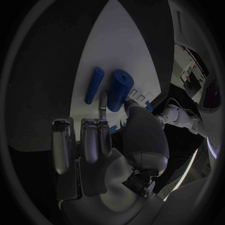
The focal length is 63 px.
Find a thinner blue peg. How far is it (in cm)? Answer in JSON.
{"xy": [93, 84], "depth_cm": 7.5}
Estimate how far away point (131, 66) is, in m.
0.091
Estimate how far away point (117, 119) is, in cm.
28.9
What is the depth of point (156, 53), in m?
0.083
